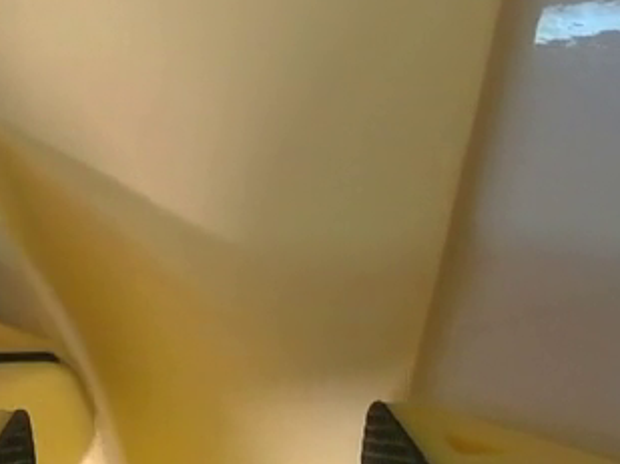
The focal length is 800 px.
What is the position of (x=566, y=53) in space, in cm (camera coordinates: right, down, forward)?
(2.5, -1.8, 8.0)

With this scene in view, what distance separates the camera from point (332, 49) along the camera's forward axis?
9.5 cm

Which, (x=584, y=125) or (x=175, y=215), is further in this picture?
(x=175, y=215)

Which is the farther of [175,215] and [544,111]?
[175,215]

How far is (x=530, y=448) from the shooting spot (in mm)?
83

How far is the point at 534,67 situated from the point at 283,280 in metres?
0.044

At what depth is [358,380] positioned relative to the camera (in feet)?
0.352

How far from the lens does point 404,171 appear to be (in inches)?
3.71

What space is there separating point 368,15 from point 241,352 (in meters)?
0.053

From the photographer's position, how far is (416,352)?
0.101 meters

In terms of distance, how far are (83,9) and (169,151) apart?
27 millimetres

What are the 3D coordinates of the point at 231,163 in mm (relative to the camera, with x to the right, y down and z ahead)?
(-11, -9, 109)

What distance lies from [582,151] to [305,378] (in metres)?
0.049

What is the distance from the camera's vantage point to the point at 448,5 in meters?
0.085

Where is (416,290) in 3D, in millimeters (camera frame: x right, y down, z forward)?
(12, 7, 98)

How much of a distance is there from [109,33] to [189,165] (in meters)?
0.024

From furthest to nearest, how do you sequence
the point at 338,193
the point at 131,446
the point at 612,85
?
the point at 131,446
the point at 338,193
the point at 612,85

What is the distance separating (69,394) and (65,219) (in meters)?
0.030

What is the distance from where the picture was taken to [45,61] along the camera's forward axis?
0.413ft

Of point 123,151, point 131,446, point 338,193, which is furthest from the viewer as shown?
point 131,446

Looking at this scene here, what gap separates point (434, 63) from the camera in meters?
0.088

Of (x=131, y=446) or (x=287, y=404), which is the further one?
(x=131, y=446)

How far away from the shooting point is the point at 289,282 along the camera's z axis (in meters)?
0.109
